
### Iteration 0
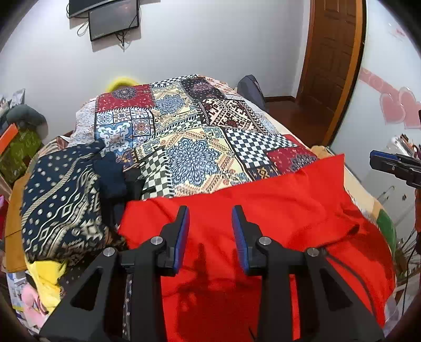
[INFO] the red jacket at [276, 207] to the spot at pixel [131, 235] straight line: 240 millimeters.
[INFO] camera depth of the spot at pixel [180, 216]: 102 millimeters.
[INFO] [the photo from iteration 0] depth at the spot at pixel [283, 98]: 1889 millimeters.
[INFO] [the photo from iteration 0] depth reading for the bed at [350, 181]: 333 millimeters.

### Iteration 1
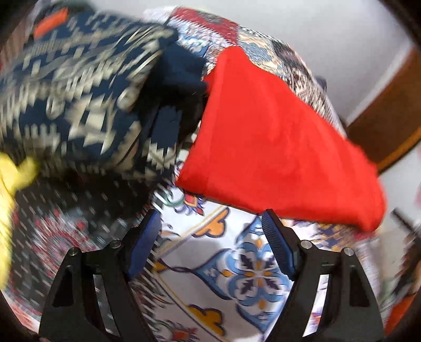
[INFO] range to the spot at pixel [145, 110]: 99 millimeters.
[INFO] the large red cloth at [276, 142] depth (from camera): 188 millimeters.

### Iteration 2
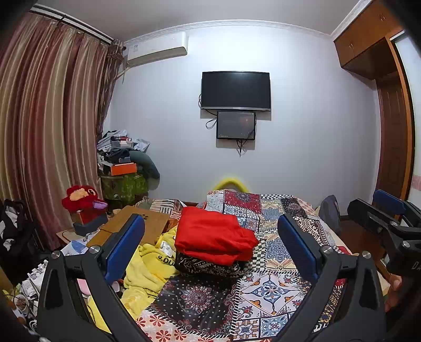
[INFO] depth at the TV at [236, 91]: 1486 millimeters.
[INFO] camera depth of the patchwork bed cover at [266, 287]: 360 millimeters.
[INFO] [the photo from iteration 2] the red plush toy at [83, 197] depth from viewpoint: 824 millimeters.
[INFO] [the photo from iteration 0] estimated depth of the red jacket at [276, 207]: 265 millimeters.
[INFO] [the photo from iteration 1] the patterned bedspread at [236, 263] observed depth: 118 millimeters.
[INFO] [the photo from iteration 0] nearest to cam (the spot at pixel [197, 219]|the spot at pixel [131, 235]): The spot at pixel [131, 235].
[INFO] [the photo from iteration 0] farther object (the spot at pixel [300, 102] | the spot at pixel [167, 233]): The spot at pixel [300, 102].
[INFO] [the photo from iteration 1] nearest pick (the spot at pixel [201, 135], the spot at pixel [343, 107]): The spot at pixel [201, 135].
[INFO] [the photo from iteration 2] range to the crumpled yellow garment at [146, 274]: 416 millimeters.
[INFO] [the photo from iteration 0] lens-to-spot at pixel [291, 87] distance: 1826 millimeters.
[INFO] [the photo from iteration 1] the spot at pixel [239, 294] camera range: 102 millimeters.
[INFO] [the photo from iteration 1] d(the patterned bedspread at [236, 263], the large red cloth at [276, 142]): 145 millimeters.
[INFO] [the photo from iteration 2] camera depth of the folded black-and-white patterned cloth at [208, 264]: 395 millimeters.
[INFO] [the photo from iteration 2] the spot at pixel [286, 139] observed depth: 1552 millimeters.
